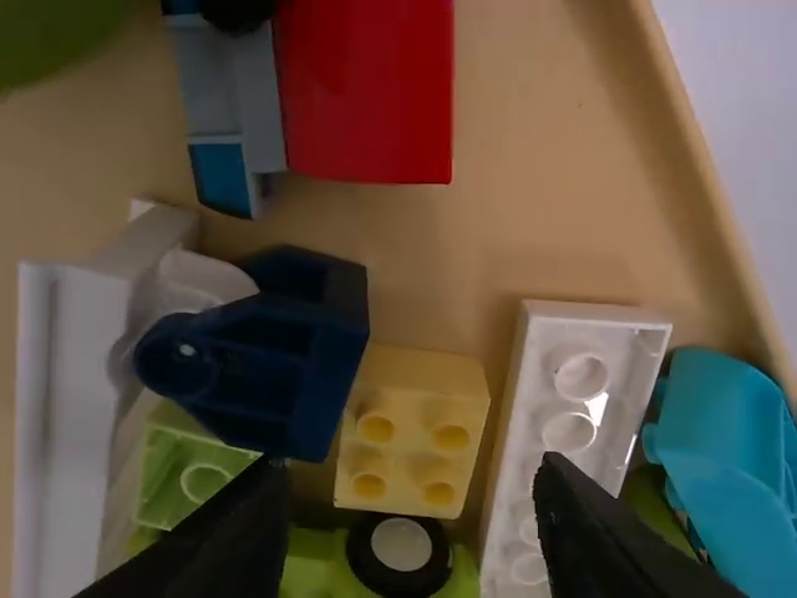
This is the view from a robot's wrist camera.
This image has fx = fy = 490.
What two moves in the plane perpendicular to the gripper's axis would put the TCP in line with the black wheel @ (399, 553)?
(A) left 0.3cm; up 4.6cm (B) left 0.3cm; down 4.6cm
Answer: (B) left 0.3cm; down 4.6cm
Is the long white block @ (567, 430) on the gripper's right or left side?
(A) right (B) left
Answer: (A) right
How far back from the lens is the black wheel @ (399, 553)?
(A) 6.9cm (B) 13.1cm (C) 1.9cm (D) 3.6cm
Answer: (B) 13.1cm
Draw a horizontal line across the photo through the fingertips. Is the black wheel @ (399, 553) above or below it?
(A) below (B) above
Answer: (A) below
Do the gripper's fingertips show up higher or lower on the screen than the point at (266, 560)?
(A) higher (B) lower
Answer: (A) higher
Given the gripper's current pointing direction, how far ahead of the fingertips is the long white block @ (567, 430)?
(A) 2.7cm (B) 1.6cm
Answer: (A) 2.7cm
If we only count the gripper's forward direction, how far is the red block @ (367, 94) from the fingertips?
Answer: 1.4cm
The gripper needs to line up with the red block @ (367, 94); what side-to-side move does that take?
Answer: left 0.7cm
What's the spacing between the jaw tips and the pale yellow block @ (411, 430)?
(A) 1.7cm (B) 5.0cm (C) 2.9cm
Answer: (A) 1.7cm
